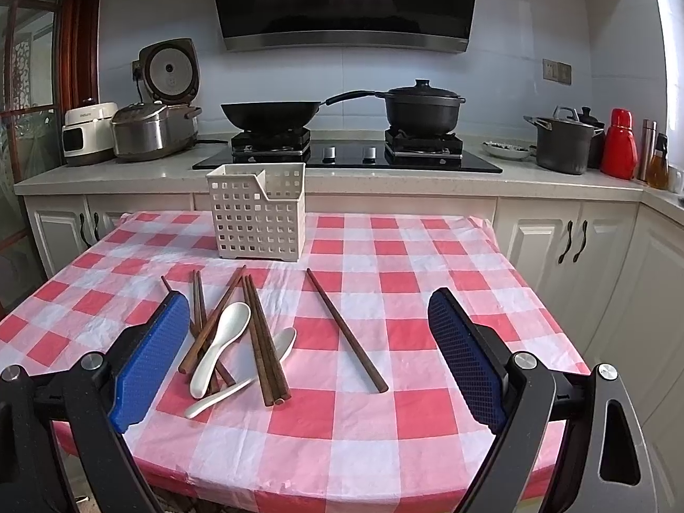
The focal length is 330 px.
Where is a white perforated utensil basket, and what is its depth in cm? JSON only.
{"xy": [256, 201], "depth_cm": 49.3}
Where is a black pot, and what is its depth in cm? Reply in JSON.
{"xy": [562, 139], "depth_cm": 71.0}
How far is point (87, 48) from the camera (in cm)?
114.6
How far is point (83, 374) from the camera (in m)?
0.060
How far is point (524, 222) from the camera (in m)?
0.695
